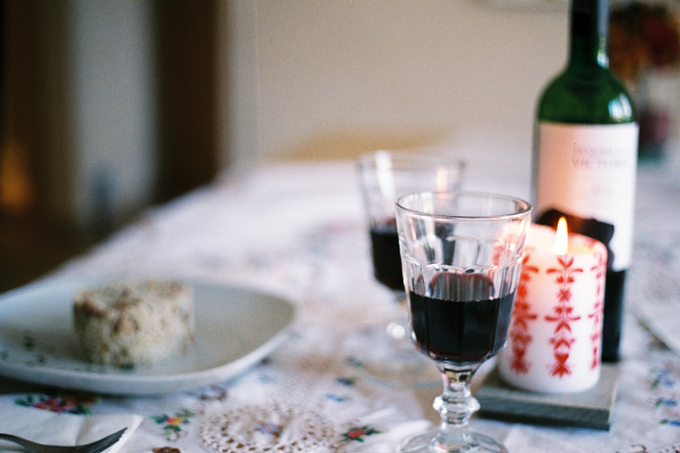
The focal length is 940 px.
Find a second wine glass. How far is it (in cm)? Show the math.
Pixel: (386, 255)
Endpoints: (390, 384), (404, 152)
Apparent span = √((404 − 390)² + (384 − 152)²) = 232 px
True span ≈ 17.7 cm
Depth = focal length × true span ÷ apparent span = 940 × 17.7 ÷ 232 = 71.7 cm
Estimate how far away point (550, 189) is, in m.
0.627
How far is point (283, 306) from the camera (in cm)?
73.2
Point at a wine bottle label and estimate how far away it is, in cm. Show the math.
Pixel: (589, 181)
Endpoints: (564, 124), (623, 268)
Apparent span = √((623 − 564)² + (268 − 124)²) = 156 px
True span ≈ 10.2 cm
Depth = focal length × true span ÷ apparent span = 940 × 10.2 ÷ 156 = 61.5 cm
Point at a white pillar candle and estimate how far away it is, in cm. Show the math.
Pixel: (556, 315)
Endpoints: (545, 392), (566, 232)
Apparent span = √((566 − 545)² + (392 − 232)²) = 161 px
True span ≈ 9.9 cm
Depth = focal length × true span ÷ apparent span = 940 × 9.9 ÷ 161 = 57.8 cm
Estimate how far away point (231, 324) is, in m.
0.733
